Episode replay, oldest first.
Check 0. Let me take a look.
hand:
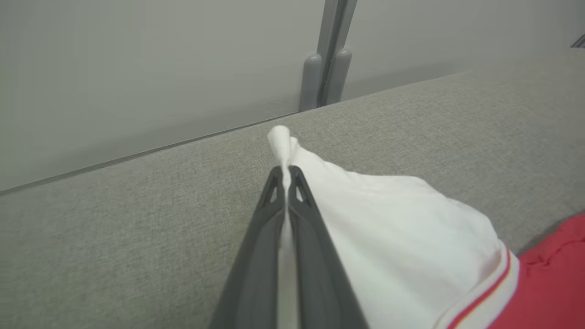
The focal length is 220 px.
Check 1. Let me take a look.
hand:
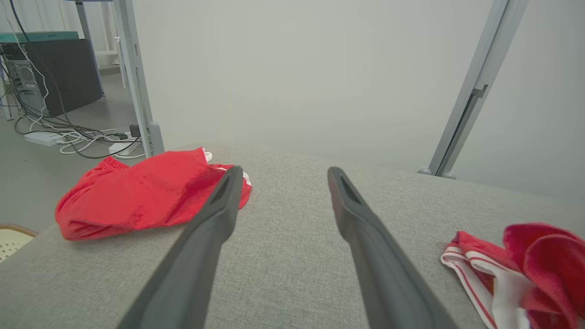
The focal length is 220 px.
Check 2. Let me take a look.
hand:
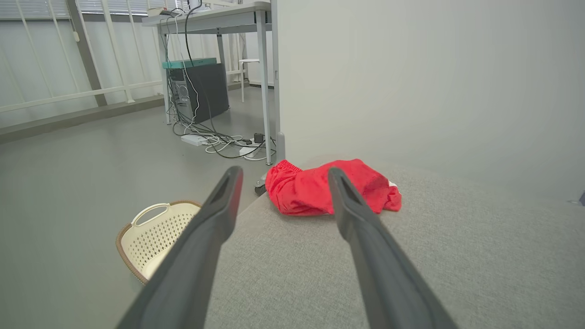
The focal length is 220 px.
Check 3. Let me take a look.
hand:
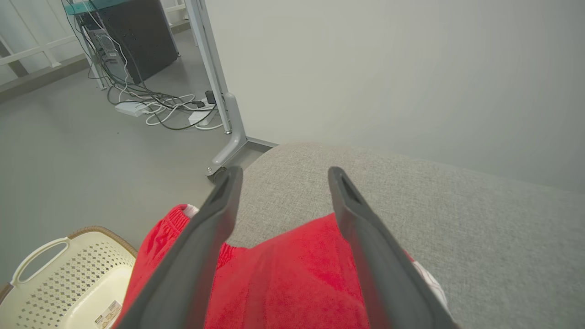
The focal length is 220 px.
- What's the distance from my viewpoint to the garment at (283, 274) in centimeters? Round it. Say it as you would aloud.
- thirteen centimetres
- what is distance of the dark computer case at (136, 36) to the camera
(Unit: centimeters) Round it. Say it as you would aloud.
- one hundred forty-five centimetres
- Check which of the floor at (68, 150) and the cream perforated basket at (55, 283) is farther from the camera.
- the floor
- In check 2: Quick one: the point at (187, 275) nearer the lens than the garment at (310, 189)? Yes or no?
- yes
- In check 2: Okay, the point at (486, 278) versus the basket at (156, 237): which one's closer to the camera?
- the point at (486, 278)
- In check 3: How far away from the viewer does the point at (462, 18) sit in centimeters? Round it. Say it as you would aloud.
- thirty-six centimetres
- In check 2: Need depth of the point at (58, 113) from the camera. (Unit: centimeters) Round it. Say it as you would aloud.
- two hundred twenty centimetres
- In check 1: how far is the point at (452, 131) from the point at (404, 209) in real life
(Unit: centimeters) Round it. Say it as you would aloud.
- forty-seven centimetres
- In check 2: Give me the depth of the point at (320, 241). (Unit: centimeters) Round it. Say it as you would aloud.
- thirty centimetres
